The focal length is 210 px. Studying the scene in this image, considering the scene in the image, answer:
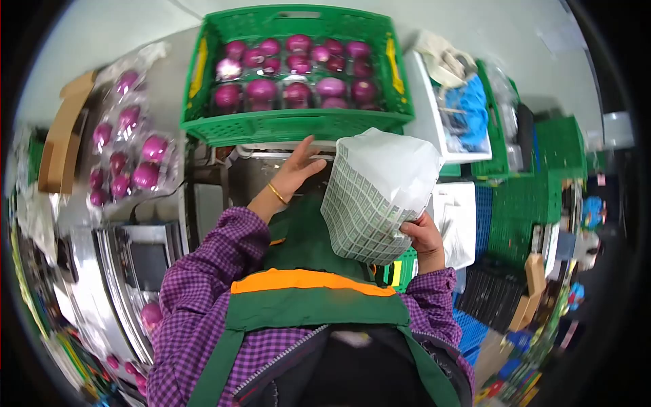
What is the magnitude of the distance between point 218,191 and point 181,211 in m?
0.313

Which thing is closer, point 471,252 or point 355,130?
point 355,130

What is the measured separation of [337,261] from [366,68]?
0.602 m

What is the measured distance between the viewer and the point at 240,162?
50.23 inches

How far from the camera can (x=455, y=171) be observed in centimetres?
83.4

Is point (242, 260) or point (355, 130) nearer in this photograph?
point (242, 260)

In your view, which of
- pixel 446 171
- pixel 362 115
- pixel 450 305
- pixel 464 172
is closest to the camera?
pixel 450 305

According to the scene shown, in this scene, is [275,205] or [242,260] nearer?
[242,260]

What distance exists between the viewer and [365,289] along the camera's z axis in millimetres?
252

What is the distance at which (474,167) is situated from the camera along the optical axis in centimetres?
83.1

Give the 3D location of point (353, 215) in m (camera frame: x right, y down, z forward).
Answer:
(0.059, 0.029, 0.393)

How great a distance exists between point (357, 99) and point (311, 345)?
2.123 feet

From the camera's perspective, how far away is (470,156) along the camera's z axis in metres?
0.584

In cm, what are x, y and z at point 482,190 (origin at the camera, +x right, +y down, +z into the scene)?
(130.6, -8.1, 133.7)

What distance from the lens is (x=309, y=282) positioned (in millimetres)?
239

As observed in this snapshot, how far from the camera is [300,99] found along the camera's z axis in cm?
57.1

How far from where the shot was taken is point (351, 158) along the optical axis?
385mm

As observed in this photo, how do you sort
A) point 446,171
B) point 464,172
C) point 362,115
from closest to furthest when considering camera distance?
point 362,115, point 446,171, point 464,172

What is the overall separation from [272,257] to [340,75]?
597 mm

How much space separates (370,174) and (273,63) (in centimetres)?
49.1

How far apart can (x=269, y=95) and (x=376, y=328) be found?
0.609m

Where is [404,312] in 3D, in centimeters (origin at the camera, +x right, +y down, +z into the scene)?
(9.9, 13.4, 21.2)

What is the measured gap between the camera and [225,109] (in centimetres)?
52.9
